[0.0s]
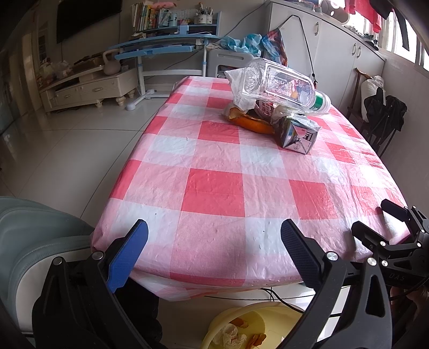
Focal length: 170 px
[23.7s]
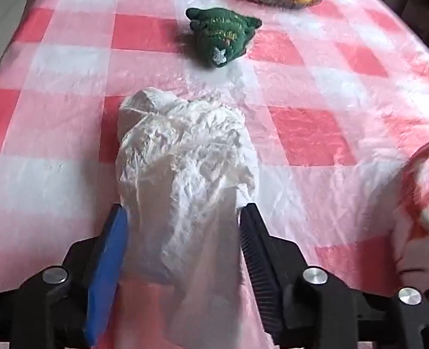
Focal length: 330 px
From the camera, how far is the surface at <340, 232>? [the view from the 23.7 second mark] 181 mm.
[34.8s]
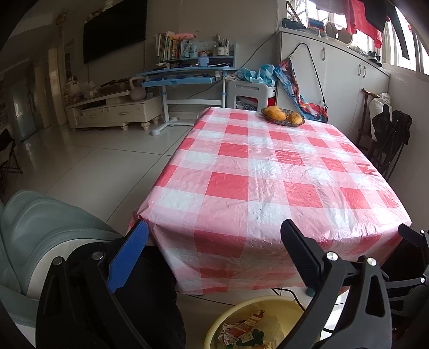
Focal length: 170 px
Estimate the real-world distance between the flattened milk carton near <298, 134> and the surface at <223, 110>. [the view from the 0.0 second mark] Approximately 145 mm.
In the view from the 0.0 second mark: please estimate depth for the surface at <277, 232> Its depth is about 132 mm.
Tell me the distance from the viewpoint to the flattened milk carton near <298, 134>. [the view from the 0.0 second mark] It's 200 mm away.
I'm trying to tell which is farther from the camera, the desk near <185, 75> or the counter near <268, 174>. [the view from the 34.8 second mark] I think the desk.
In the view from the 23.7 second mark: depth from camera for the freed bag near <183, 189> 124 mm, roughly.
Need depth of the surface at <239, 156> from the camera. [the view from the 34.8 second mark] 301 mm, roughly.
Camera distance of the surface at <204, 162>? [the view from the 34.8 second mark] 278 mm from the camera.
